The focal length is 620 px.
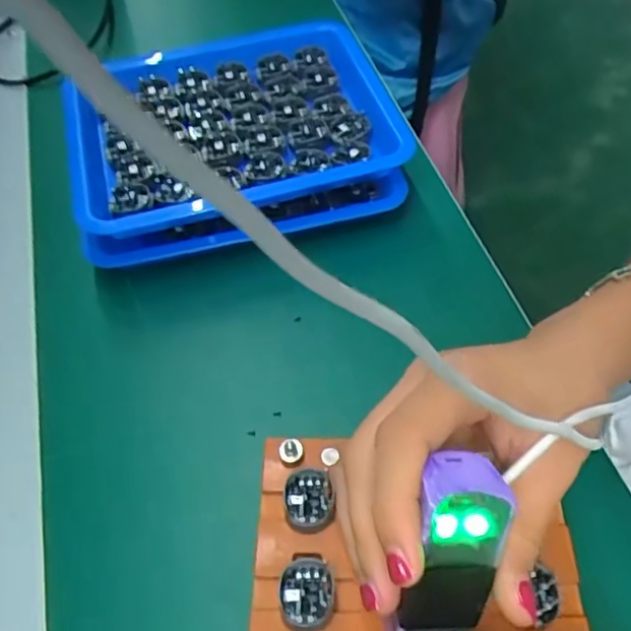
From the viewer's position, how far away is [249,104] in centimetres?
43.8

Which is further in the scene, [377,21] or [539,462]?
[377,21]

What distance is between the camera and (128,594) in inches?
11.95

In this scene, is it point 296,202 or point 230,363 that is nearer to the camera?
point 230,363

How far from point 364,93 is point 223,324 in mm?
194

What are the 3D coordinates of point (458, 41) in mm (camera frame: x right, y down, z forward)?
(199, -382, 854)

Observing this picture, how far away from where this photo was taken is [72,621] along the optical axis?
0.971 feet

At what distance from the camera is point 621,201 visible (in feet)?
4.825

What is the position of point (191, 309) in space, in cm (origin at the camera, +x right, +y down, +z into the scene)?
(-7.9, -0.4, 39.6)

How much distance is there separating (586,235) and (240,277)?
126.1cm

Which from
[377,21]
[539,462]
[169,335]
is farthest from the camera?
[377,21]

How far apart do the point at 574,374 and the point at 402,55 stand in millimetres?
697

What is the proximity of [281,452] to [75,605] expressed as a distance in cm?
11.9

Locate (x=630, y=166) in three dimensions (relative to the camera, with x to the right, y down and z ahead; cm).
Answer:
(76.5, -36.2, 148.9)

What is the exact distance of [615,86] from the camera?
1557mm

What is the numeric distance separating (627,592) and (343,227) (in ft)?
0.846

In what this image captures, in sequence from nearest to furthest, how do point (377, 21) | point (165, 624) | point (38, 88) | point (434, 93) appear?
point (165, 624)
point (38, 88)
point (377, 21)
point (434, 93)

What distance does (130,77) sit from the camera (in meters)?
0.448

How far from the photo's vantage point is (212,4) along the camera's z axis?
88.3cm

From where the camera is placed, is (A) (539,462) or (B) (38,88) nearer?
(A) (539,462)

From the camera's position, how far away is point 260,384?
1.207ft

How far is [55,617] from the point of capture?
297mm

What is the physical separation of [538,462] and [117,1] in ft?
2.202
